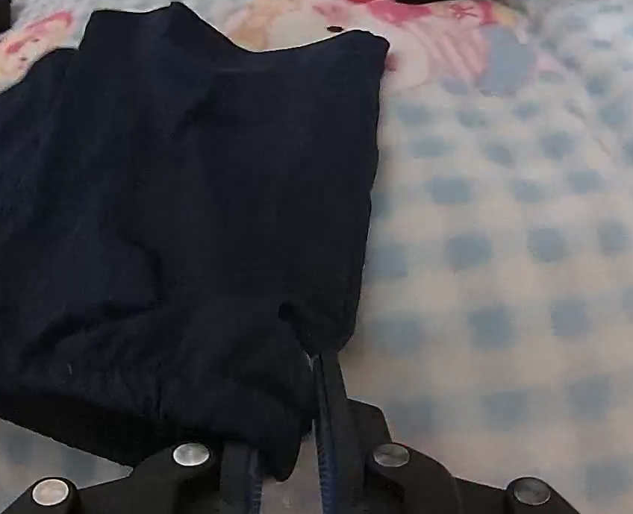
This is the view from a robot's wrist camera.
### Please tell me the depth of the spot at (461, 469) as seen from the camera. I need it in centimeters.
13.6 centimeters.

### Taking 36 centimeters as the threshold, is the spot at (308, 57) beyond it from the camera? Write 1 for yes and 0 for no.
0

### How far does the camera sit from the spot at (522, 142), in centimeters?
20.1 centimeters.

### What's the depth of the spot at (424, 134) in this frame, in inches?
8.5 inches.

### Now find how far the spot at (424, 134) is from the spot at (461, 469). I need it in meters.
0.152 meters.

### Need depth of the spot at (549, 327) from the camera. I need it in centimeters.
15.3 centimeters.

